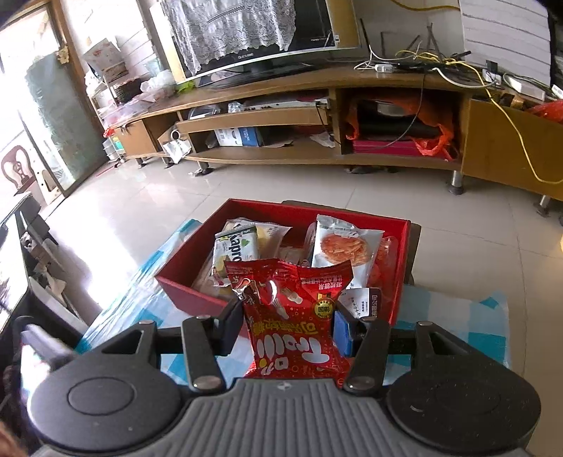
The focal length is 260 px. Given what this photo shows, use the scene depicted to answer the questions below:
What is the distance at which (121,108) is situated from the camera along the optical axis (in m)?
1.179

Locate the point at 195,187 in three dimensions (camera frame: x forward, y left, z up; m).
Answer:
(1.167, 0.414, 0.269)

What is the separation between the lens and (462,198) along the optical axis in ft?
2.386

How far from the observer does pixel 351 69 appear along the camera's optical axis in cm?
70.5

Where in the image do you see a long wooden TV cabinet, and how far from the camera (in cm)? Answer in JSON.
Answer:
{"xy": [281, 116], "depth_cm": 75.8}

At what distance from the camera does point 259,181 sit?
1.048m

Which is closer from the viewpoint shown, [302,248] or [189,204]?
[302,248]

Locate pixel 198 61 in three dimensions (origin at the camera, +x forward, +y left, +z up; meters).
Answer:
(0.930, 0.385, 0.829)

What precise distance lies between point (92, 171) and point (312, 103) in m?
2.533

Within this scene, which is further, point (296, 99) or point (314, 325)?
point (296, 99)

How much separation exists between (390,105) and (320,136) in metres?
0.316

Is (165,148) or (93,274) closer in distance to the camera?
(93,274)

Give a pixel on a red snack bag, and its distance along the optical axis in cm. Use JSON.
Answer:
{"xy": [295, 316], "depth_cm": 13.0}

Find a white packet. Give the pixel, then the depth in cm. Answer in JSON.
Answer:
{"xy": [347, 246], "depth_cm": 25.6}

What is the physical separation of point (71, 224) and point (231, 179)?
132.3 centimetres

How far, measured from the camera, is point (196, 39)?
0.841 meters

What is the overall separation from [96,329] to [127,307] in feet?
0.259

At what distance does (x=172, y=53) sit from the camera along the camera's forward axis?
3.050 feet

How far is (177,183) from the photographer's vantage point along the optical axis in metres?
1.258

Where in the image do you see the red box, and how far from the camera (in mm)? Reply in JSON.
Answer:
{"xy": [190, 266], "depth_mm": 356}

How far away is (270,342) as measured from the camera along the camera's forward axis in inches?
5.17

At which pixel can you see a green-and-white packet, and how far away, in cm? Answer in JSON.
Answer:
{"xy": [237, 246], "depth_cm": 31.9}
